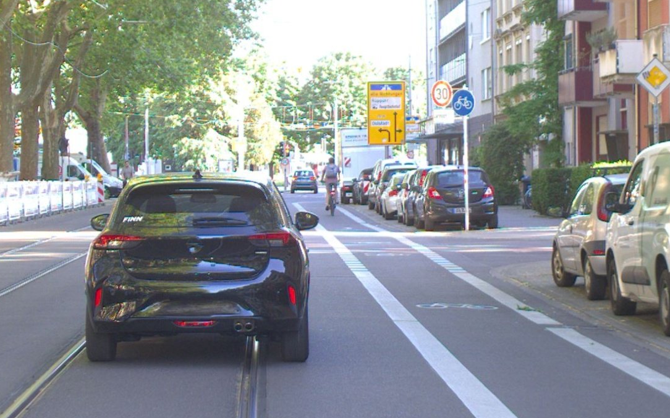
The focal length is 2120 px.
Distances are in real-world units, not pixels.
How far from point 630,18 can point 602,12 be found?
57.5 inches

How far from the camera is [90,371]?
51.0 feet

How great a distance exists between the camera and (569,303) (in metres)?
24.3

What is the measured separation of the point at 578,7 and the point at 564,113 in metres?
3.71

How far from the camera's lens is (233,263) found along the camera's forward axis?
15227 mm

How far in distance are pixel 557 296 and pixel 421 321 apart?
16.7ft

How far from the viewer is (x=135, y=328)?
1516 cm

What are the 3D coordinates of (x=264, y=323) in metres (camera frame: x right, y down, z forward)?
(-0.51, 0.82, 15.20)

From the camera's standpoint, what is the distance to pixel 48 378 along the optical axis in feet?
49.1

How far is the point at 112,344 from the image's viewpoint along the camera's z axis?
1552 cm

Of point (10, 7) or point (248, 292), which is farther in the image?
point (10, 7)

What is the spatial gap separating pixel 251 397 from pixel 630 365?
408cm

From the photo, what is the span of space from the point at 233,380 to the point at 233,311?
548mm

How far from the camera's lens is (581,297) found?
2500 cm

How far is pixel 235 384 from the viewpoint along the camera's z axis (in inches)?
572

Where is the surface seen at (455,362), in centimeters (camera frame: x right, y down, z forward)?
(94, 118, 1649)

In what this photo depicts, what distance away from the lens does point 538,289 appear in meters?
26.3

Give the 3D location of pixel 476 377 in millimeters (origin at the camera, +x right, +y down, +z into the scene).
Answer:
(1020, 1205, 15274)

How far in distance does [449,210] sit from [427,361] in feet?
106
